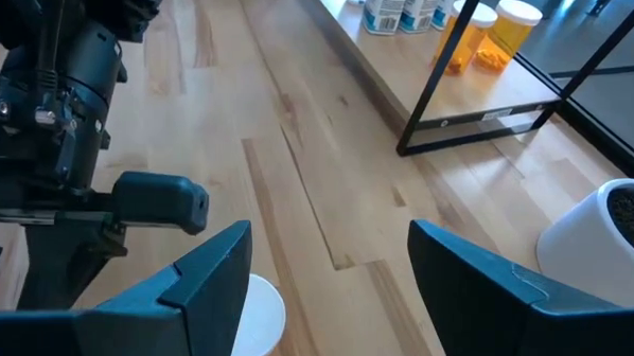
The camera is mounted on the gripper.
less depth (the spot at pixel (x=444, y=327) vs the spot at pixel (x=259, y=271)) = spot at pixel (x=444, y=327)
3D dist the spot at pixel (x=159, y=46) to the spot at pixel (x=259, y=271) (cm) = 32.9
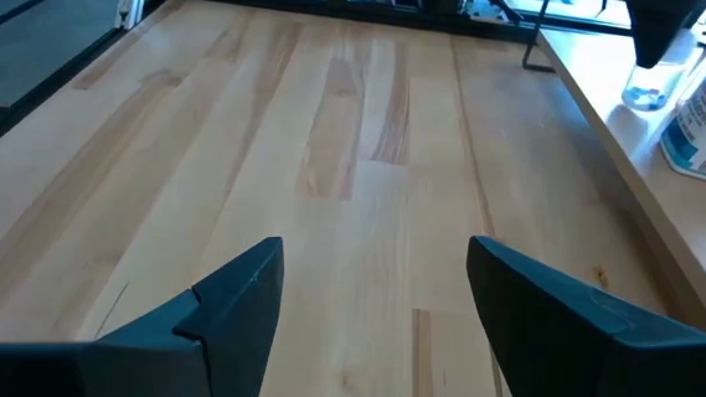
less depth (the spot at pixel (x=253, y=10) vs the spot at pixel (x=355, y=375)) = spot at pixel (x=355, y=375)
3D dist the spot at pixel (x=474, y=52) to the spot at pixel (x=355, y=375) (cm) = 42.1
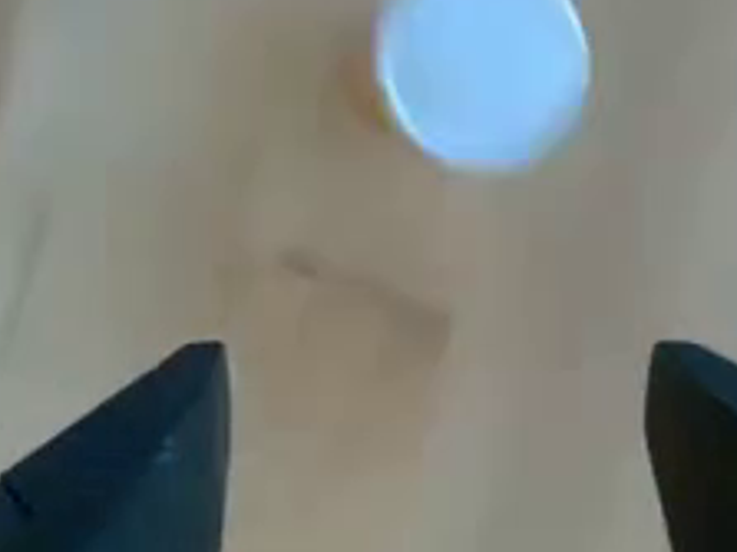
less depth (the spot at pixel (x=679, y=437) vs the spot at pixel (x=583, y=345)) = spot at pixel (x=679, y=437)
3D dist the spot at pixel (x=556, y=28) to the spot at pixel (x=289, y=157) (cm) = 7.2
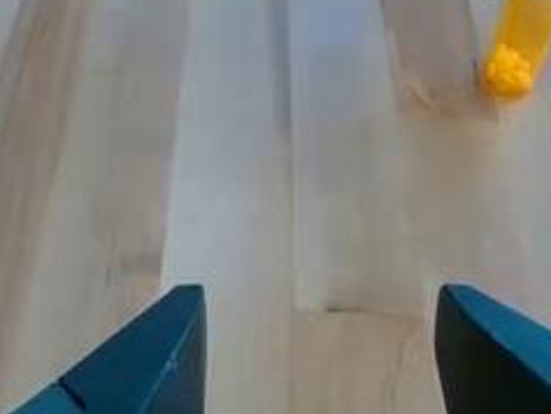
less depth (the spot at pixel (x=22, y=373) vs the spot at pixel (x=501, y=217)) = spot at pixel (x=22, y=373)
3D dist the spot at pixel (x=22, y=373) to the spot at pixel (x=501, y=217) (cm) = 17.4
